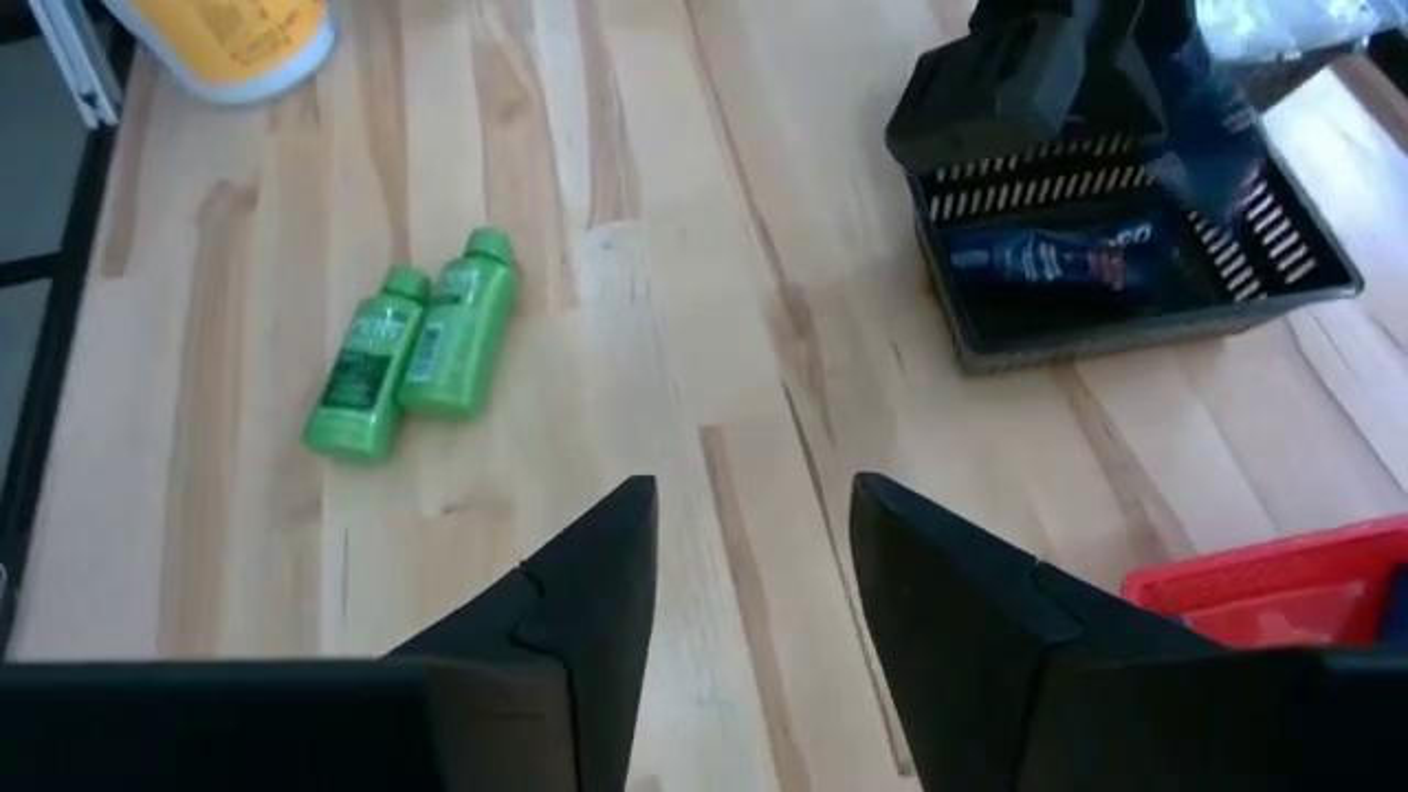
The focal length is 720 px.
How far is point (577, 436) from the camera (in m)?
0.333
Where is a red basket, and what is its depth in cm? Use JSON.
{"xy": [1288, 592], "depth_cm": 26.8}
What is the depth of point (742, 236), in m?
0.374
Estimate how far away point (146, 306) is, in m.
0.390
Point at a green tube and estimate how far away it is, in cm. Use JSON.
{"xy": [348, 432], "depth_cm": 31.5}
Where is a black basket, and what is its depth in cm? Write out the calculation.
Pixel: (1248, 276)
Edges: (932, 272), (1312, 210)
Size in pixels = sqrt((1312 - 932)^2 + (272 - 210)^2) = 385 px
True size: about 15.3 cm
Distance = focal length * true size / size in pixels = 720 * 15.3 / 385 = 28.6 cm
